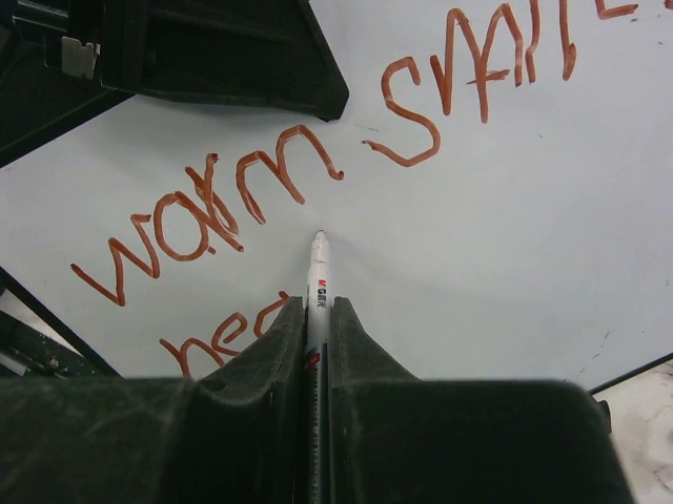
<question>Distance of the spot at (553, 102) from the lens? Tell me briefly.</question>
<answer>Approximately 17 centimetres.</answer>
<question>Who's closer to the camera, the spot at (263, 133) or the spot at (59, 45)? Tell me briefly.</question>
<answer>The spot at (59, 45), by the look of it.</answer>
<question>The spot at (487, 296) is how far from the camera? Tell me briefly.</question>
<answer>The camera is 21 centimetres from the spot at (487, 296).</answer>
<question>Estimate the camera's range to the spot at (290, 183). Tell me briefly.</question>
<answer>The camera is 17 centimetres from the spot at (290, 183).</answer>
